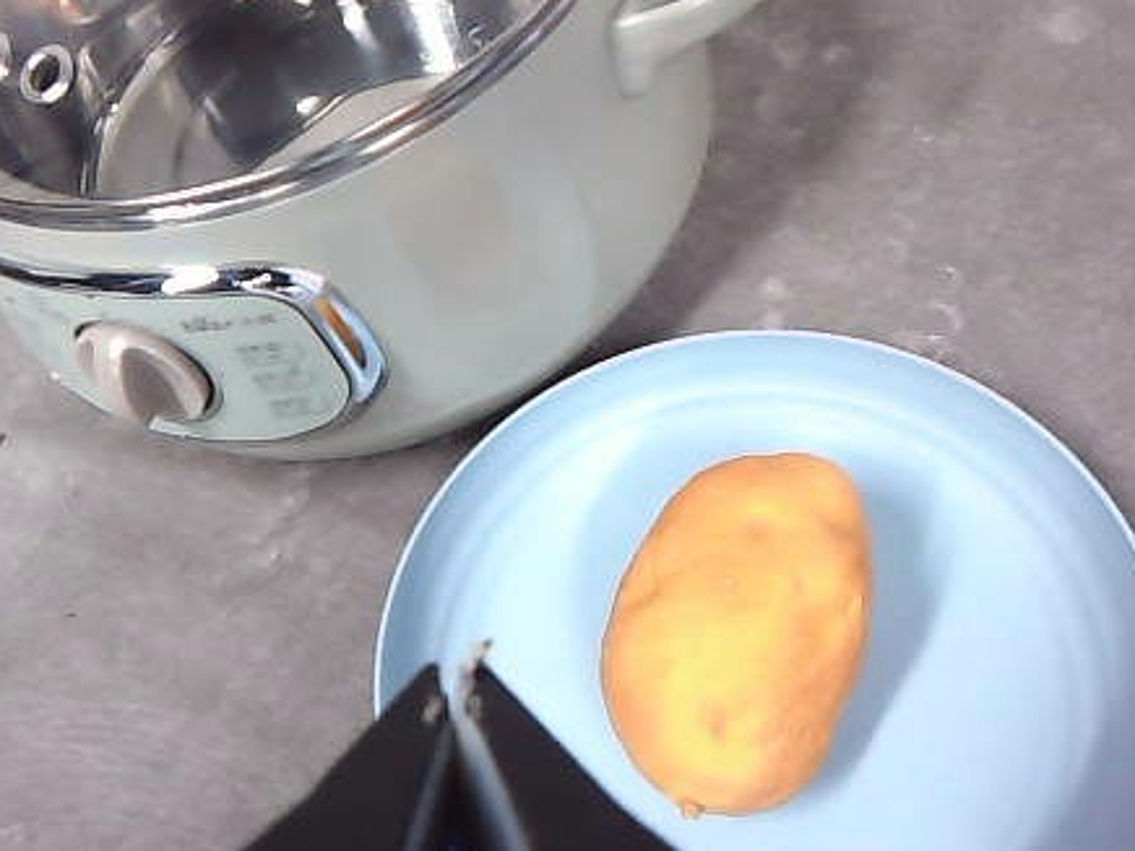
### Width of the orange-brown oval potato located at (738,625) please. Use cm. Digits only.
6.0

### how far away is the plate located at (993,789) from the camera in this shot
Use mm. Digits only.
296

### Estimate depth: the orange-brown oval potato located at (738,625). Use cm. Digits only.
27.5

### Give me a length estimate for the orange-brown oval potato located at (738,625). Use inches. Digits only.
3.6

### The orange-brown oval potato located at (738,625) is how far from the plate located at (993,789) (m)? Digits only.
0.084

